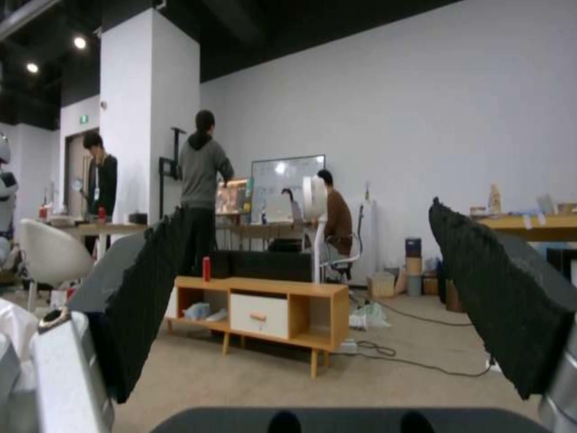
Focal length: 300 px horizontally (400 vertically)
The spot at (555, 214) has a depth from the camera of 2.9 meters.
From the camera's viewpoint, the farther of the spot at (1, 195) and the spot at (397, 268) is the spot at (397, 268).
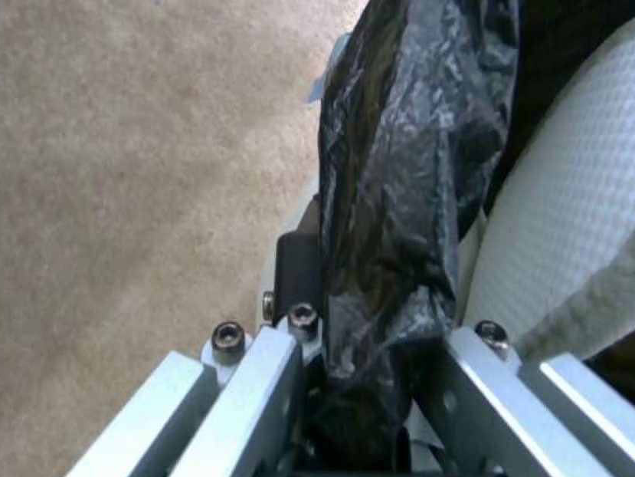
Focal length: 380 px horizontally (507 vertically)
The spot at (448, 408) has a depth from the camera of 0.1 meters.
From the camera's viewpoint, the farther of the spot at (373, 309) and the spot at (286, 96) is the spot at (286, 96).
